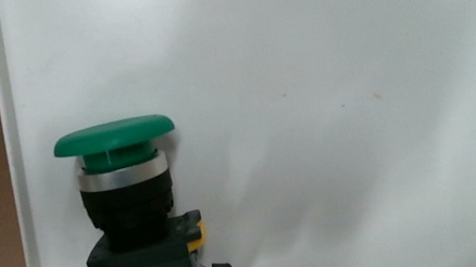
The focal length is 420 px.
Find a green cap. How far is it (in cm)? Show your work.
Pixel: (115, 145)
Edges: (68, 157), (169, 132)
Apparent size = sqrt((169 - 68)^2 + (157 - 132)^2) = 104 px
Physical size ≈ 3.4 cm
Depth = focal length * physical size / apparent size = 420 * 3.4 / 104 = 13.7 cm
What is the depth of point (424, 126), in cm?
19.3
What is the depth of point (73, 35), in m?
0.182
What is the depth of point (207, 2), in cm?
17.9
